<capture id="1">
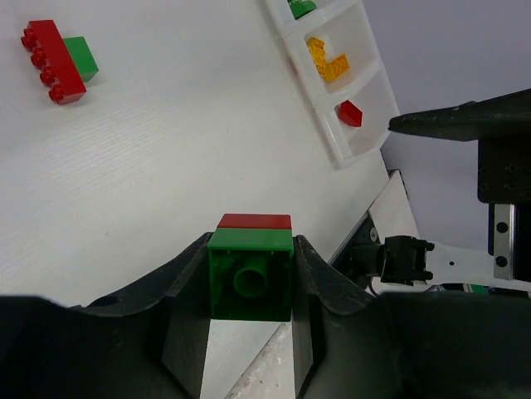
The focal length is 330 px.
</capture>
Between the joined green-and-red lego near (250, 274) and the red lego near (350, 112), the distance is 546mm.
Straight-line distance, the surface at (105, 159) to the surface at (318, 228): 363mm.
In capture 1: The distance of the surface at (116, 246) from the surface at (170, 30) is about 263mm.
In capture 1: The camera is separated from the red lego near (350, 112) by 604mm.
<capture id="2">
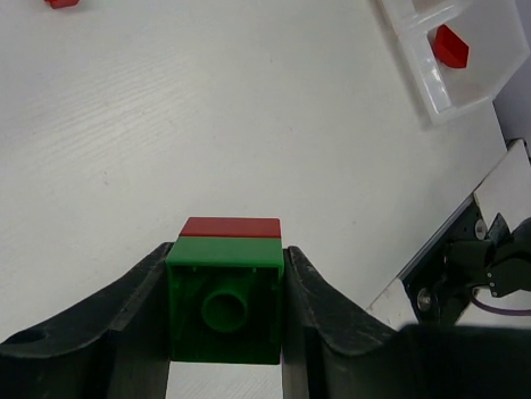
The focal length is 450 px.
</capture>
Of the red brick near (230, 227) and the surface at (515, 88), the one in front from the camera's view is the red brick near (230, 227).
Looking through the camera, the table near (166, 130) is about 362mm away.
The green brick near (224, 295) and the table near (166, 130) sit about 263mm from each other.
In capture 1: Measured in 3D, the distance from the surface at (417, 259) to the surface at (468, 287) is 80mm.
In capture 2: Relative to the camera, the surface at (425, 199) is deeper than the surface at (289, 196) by 140mm.
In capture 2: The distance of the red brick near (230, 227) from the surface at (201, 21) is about 298mm.
